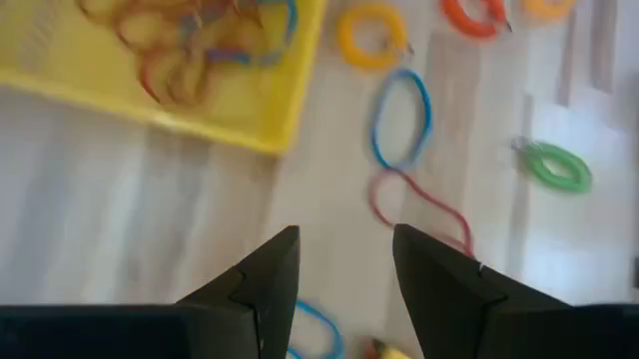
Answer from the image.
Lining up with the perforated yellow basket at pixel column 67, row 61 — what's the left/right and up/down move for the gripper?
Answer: Left: 6.2 inches and up: 2.3 inches
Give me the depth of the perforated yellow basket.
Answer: 7.2 inches
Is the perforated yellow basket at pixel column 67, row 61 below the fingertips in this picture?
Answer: No
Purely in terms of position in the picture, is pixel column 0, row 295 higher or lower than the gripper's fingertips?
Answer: Lower
